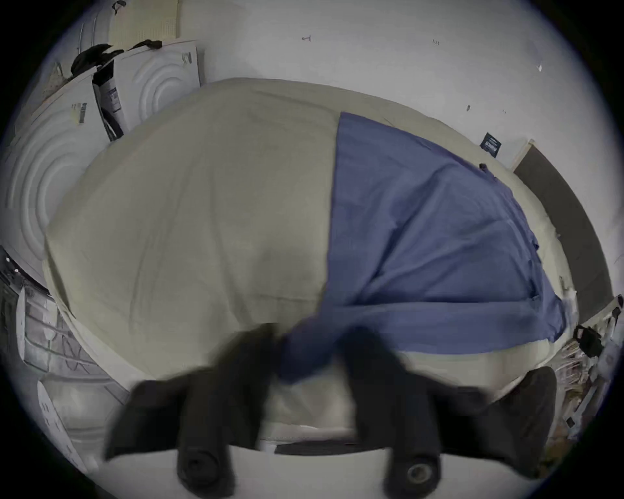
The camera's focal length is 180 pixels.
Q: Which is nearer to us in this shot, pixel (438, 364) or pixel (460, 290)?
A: pixel (438, 364)
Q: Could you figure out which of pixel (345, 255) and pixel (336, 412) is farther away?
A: pixel (345, 255)
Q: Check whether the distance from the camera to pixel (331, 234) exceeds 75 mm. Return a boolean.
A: True
